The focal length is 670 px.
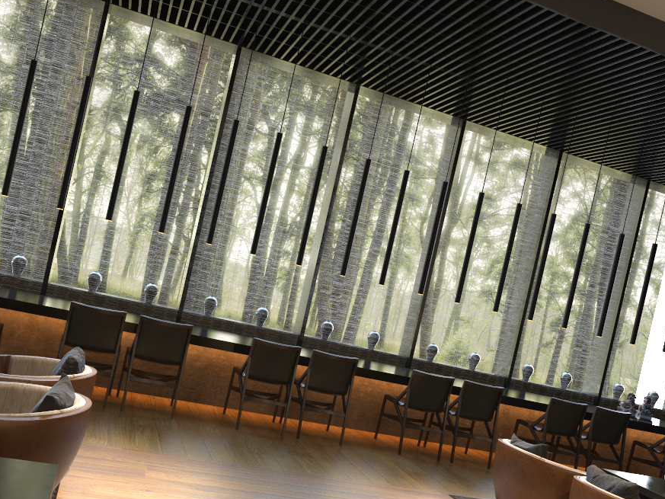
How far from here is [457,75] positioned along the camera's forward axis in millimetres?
7553

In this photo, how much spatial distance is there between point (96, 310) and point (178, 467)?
178 cm

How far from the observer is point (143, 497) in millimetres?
3686

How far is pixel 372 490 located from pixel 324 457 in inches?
30.3

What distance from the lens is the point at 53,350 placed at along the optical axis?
20.4ft

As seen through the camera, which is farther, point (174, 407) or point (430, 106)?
point (430, 106)

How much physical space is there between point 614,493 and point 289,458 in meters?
2.48

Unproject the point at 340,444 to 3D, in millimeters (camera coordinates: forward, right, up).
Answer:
(6190, 72, -1821)

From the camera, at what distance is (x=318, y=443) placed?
6.05 metres

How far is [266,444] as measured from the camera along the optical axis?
557 centimetres

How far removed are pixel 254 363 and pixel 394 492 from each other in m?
1.79

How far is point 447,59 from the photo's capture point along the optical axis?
712cm

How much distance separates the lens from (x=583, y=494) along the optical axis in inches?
152

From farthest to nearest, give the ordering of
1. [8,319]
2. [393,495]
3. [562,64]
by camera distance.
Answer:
1. [562,64]
2. [8,319]
3. [393,495]

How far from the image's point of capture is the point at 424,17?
20.5 ft

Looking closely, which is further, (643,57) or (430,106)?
(430,106)

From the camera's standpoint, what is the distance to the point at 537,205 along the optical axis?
31.1 ft

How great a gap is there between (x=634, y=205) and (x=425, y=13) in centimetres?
490

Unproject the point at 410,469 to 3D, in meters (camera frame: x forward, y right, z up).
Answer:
(5.85, 0.69, -1.94)

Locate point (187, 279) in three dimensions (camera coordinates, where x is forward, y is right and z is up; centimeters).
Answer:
(779, -168, -36)

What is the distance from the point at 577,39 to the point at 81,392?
4.89m

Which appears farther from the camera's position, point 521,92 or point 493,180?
point 493,180

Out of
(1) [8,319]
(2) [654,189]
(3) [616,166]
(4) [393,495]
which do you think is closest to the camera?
(4) [393,495]
